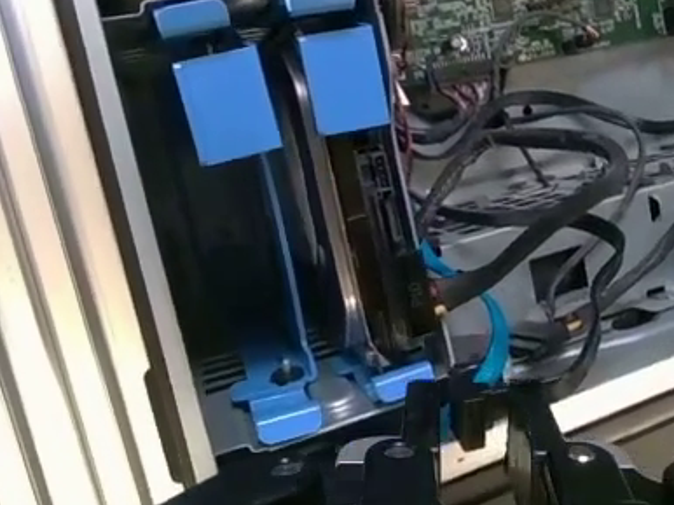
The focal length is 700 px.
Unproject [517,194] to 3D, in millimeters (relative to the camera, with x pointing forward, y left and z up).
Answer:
(323, -86, 27)

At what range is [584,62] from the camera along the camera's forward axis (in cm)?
35.1

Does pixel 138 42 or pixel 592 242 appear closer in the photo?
pixel 138 42

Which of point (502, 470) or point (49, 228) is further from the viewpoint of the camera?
point (49, 228)

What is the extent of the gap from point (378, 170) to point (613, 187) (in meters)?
0.129

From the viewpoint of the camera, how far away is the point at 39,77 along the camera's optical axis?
1.018 ft

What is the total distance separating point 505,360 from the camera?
19.8cm

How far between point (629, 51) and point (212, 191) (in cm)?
23.4

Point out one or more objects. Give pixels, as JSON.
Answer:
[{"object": "blue disk wire", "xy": [495, 341]}]

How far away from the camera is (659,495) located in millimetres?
96

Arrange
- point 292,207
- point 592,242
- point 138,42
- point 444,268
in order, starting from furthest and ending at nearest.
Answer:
point 592,242, point 444,268, point 292,207, point 138,42

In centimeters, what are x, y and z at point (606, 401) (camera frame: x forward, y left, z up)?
(19.3, -7.7, -4.2)

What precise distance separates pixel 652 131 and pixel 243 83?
24.9 centimetres

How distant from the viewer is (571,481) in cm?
9.7

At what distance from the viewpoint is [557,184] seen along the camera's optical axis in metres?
0.322

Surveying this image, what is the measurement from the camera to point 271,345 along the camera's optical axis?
9.68 inches

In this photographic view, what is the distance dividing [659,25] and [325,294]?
26.2 cm

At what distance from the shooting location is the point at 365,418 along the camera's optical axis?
18.9 cm
